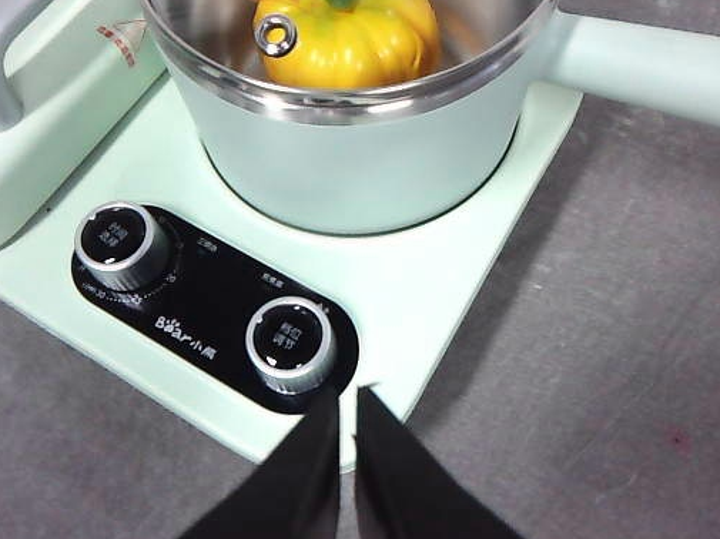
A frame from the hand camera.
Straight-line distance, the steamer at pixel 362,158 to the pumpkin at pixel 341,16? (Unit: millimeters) 76 mm
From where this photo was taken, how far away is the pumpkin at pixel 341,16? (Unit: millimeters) 263 mm
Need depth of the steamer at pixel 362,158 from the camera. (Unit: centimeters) 22.6 cm
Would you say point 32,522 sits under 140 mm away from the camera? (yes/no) no
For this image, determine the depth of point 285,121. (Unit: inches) 8.2 in
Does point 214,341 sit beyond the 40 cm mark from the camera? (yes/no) no
